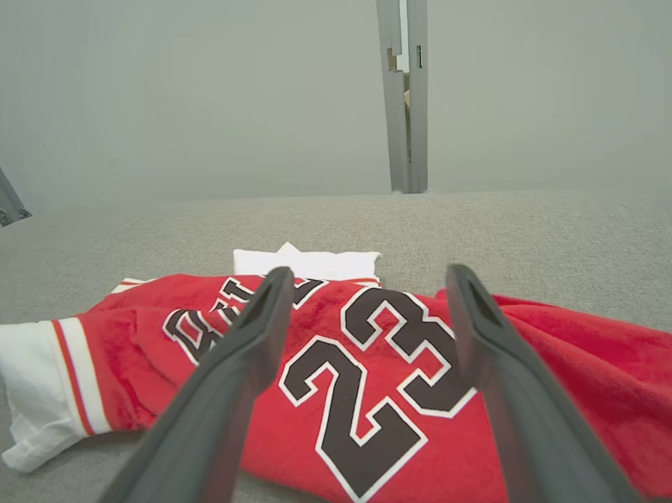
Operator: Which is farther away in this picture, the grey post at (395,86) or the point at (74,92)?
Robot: The point at (74,92)
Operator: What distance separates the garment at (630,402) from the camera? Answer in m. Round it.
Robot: 0.16 m
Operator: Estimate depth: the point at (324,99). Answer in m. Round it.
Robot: 0.70 m
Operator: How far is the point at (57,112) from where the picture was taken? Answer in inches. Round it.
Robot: 33 in
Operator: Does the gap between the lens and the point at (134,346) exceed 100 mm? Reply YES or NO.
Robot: YES
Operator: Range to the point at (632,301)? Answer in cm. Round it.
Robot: 25 cm
